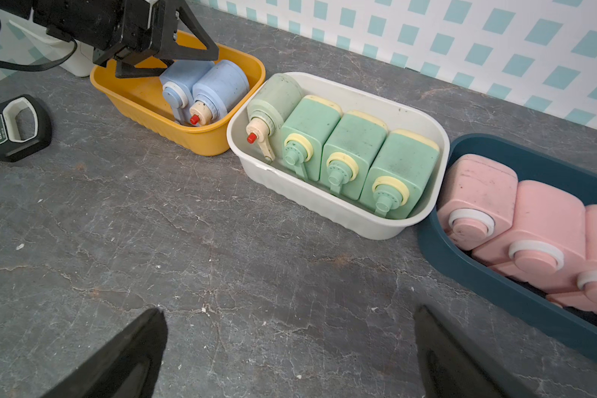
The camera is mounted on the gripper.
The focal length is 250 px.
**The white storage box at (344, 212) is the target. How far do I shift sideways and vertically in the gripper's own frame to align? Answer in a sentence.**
It's 5.7 centimeters right and 5.5 centimeters down.

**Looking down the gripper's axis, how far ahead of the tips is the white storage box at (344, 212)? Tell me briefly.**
About 16.3 centimeters, forward only.

